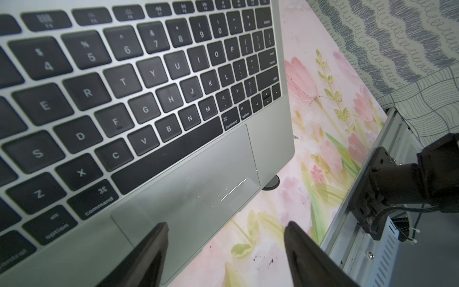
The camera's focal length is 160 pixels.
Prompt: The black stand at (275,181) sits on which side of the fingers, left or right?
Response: Going by the photo, right.

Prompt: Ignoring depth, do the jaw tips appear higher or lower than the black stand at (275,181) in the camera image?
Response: The jaw tips are lower in the camera image.

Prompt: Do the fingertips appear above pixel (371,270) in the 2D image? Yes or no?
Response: Yes.

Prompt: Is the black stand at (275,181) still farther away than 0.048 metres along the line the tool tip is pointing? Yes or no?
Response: Yes

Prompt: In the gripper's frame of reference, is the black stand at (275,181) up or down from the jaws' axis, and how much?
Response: Shift 0.057 metres down.

